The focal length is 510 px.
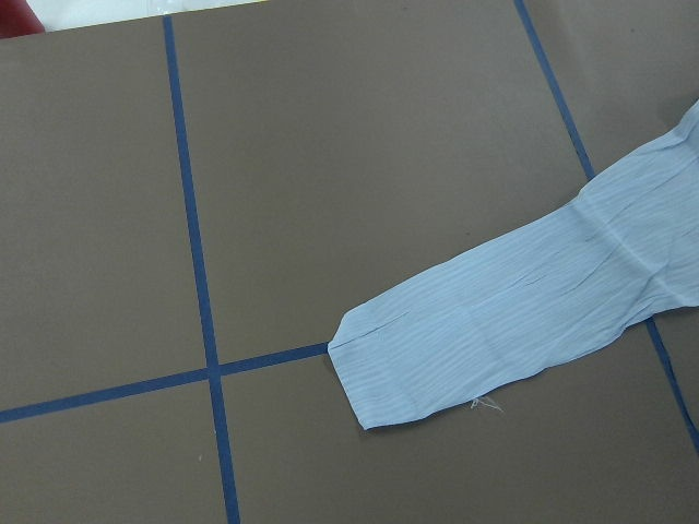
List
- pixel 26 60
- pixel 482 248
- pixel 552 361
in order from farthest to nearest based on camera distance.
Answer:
pixel 26 60, pixel 482 248, pixel 552 361

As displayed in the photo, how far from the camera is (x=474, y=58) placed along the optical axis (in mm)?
562

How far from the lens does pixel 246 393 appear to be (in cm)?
43.8

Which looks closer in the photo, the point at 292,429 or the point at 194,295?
the point at 292,429

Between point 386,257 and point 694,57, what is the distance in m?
0.44

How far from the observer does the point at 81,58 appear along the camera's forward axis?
1.770 feet

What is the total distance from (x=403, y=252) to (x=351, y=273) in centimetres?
5.5

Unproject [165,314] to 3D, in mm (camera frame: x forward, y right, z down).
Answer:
(456, -166, 45)

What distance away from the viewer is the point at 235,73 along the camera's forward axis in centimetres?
54.2

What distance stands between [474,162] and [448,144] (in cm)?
3.3

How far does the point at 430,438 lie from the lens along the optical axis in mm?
433

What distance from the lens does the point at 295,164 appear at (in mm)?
510

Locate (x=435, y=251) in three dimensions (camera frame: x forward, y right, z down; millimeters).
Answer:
(487, 82, -13)

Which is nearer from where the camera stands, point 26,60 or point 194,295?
point 194,295

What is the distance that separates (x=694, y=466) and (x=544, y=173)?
0.976ft

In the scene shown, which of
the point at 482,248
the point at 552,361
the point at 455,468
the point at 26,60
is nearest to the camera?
the point at 455,468

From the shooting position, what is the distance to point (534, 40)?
57.4cm

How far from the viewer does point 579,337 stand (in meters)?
0.46

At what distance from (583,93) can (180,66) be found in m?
0.44

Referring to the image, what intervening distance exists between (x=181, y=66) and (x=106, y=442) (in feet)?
1.25

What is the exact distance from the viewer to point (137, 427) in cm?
42.5

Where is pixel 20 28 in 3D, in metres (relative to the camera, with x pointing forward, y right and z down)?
(0.620, -0.405, -0.291)
